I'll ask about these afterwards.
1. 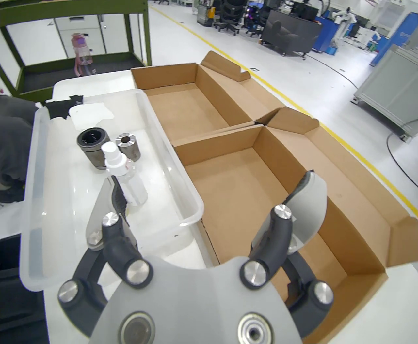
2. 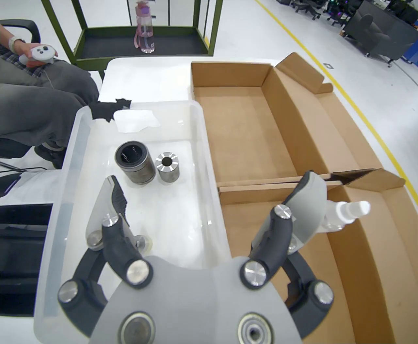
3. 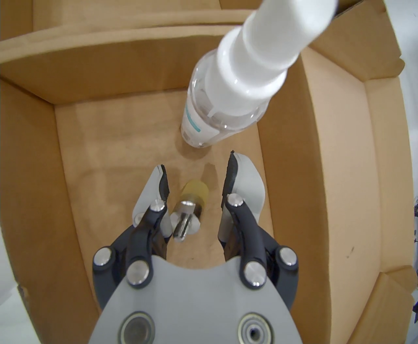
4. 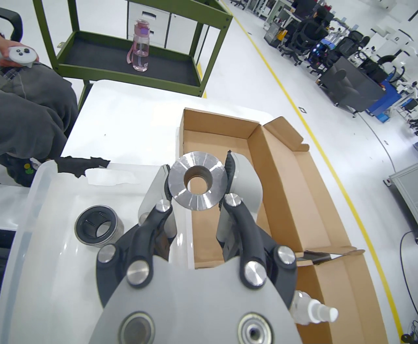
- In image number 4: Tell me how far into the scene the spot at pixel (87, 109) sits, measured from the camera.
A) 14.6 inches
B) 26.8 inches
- A
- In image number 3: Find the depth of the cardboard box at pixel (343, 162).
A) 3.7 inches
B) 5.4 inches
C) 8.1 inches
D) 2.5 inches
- B
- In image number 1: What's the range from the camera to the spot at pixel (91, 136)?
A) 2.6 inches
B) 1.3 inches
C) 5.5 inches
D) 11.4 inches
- D
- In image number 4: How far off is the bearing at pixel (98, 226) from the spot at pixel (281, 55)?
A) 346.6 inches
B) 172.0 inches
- B
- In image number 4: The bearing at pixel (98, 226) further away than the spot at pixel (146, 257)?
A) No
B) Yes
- B
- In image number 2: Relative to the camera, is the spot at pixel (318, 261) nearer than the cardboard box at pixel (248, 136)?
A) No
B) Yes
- B
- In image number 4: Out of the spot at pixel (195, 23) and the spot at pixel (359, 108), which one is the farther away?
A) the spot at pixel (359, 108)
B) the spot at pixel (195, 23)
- A
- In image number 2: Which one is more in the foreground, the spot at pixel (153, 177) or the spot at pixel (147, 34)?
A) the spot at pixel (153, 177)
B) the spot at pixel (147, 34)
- A
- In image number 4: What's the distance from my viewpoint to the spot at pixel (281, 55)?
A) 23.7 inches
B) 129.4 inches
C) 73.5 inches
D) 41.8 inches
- B
